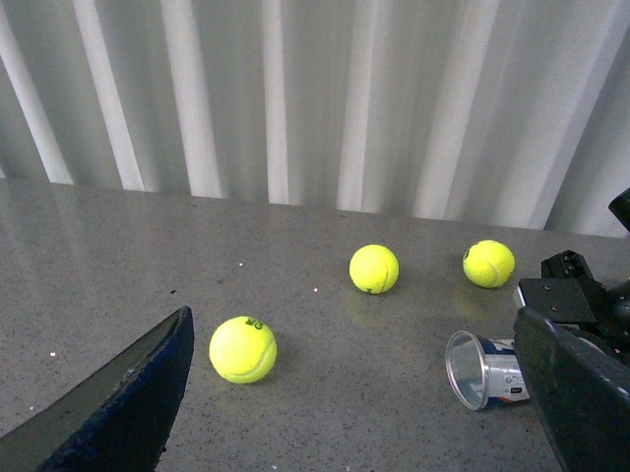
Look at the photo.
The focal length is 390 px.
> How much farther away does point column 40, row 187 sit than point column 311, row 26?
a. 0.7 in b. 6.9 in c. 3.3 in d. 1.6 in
b
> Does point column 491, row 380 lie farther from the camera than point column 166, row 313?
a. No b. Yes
a
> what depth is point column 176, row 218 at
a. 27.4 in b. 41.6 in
a
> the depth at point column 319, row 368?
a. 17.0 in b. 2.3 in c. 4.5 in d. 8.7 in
a
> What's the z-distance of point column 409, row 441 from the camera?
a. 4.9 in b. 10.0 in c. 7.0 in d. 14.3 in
d
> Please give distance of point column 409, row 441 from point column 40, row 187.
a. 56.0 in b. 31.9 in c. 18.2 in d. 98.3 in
b
